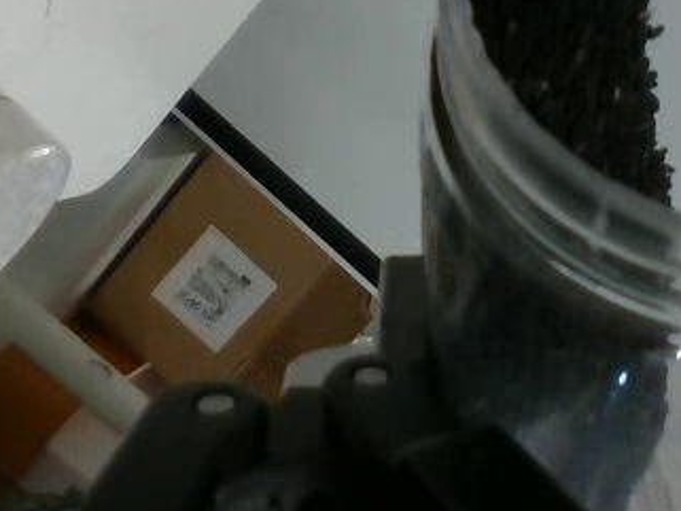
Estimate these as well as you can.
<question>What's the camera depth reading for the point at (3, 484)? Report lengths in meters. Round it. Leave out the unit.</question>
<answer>1.3</answer>
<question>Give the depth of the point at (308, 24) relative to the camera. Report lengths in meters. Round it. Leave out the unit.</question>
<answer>1.0</answer>
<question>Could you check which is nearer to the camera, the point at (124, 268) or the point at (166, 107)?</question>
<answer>point at (166, 107)</answer>
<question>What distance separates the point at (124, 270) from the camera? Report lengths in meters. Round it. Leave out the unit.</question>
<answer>1.4</answer>
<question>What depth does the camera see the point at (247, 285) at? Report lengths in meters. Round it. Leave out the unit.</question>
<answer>1.3</answer>
